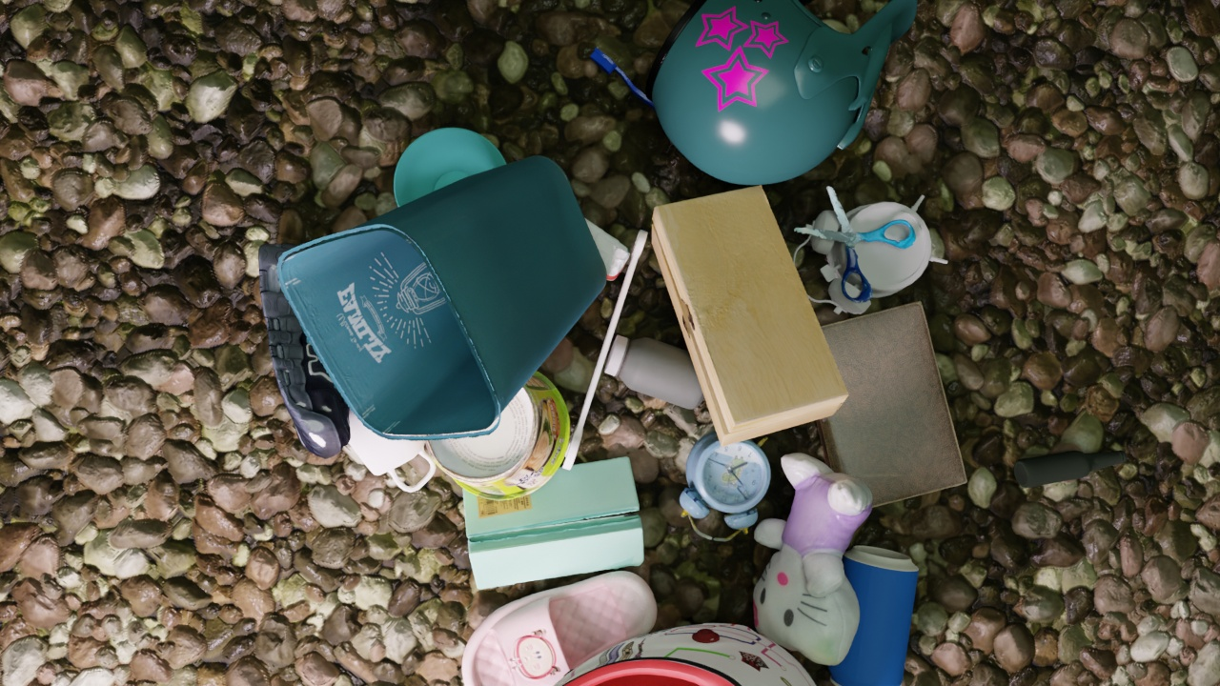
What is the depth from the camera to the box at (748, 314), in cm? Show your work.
Opposite edges: (706, 195), (787, 428)
Physical span parallel to the image plane ≈ 25.3 cm
Span in the image = √((787 − 706)² + (428 − 195)²) = 247 px
Focal length ≈ 870 px
Distance = focal length × physical span / span in the image = 870 × 25.3 / 247 = 89.1 cm
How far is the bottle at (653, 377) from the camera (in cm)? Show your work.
Opposite edges: (605, 365), (703, 398)
Physical span parallel to the image plane ≈ 11.2 cm
Span in the image = √((703 − 605)² + (398 − 365)²) = 103 px
Distance = focal length × physical span / span in the image = 870 × 11.2 / 103 = 94.6 cm
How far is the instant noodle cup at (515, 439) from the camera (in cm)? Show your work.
Opposite edges: (445, 474), (564, 399)
Physical span parallel to the image plane ≈ 14.4 cm
Span in the image = √((564 − 445)² + (474 − 399)²) = 141 px
Distance = focal length × physical span / span in the image = 870 × 14.4 / 141 = 88.9 cm
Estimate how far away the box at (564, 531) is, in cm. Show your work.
Opposite edges: (466, 536), (639, 508)
Physical span parallel to the image plane ≈ 19.0 cm
Span in the image = √((639 − 466)² + (536 − 508)²) = 175 px
Distance = focal length × physical span / span in the image = 870 × 19.0 / 175 = 94.5 cm
